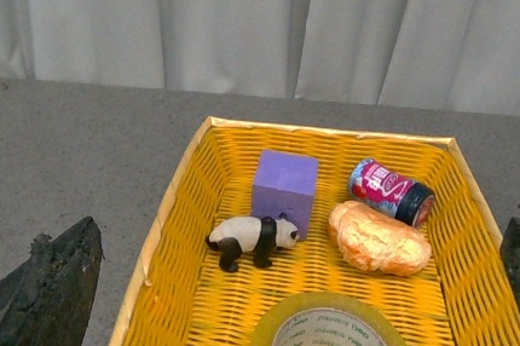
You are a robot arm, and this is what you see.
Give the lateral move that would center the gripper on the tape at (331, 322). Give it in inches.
Something like 2.0 inches right.

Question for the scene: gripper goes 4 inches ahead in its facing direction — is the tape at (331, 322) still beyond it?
Yes.

